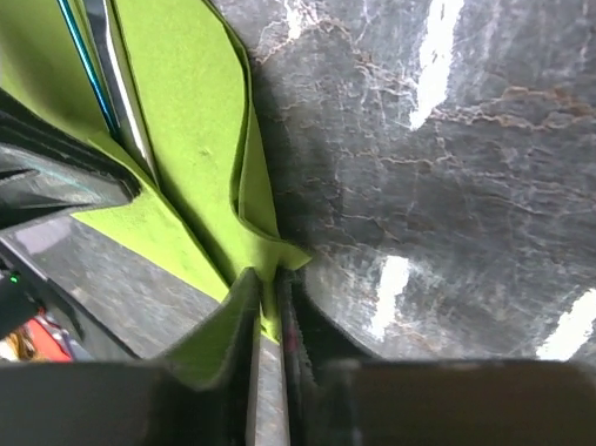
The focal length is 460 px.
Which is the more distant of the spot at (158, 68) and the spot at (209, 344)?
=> the spot at (158, 68)
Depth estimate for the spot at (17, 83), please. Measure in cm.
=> 23.0 centimetres
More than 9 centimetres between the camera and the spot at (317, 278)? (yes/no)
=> yes
